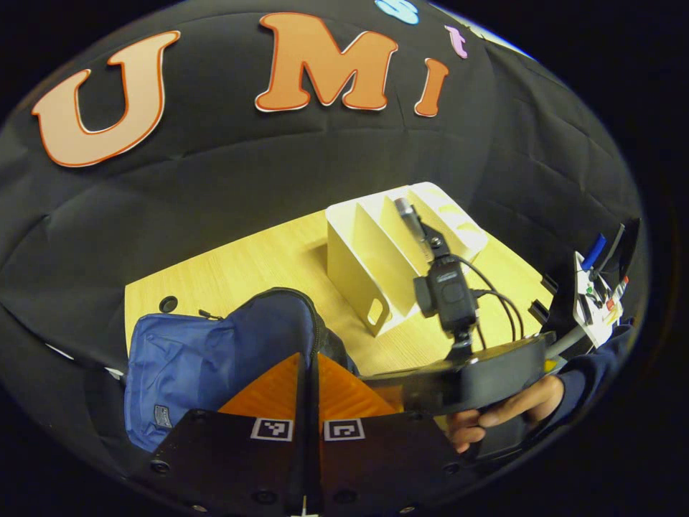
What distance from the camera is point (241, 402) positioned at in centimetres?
7.4

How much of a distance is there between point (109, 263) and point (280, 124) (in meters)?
0.592

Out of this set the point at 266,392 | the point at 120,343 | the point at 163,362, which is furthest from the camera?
the point at 120,343

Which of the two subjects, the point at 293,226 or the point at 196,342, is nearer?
the point at 196,342

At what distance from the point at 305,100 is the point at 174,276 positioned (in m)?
0.616

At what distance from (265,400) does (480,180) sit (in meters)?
1.022

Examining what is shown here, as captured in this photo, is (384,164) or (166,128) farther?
(384,164)

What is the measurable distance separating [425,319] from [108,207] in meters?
0.781

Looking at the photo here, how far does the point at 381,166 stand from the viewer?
73.5 centimetres

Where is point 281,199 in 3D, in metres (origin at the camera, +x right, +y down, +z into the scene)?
(-0.173, -0.190, 0.613)

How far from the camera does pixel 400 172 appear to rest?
81.2 centimetres

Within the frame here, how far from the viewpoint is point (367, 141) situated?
1.981 feet

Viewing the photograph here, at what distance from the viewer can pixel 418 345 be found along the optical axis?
0.456m

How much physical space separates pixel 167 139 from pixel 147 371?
488mm

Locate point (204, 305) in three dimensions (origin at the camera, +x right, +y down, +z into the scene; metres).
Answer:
(-0.334, 0.131, 0.467)

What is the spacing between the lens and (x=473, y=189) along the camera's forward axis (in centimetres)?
84.1

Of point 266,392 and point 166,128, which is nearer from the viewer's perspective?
point 266,392

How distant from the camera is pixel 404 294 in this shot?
1.543 ft

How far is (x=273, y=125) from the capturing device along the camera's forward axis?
0.406 metres

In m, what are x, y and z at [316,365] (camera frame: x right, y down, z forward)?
(-0.014, 0.070, 0.119)

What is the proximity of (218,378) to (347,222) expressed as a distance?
1.444ft

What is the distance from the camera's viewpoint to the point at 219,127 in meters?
0.337

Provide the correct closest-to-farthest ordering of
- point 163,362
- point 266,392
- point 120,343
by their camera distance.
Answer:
1. point 266,392
2. point 163,362
3. point 120,343
